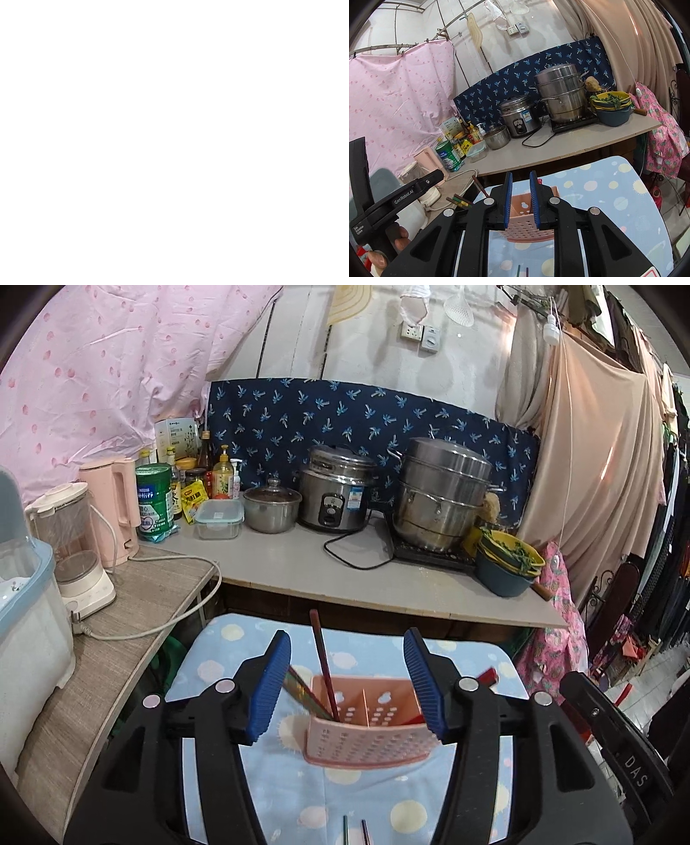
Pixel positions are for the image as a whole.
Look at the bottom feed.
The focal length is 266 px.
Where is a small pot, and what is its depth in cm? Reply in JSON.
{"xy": [272, 503], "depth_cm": 74.2}
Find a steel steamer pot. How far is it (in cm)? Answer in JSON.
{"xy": [442, 492], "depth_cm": 68.0}
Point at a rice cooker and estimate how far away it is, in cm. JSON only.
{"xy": [336, 496], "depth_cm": 78.6}
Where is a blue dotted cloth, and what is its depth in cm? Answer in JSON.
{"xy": [216, 669], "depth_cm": 39.1}
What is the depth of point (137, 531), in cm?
59.6
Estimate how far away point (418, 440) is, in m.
0.684
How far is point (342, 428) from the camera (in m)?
0.935
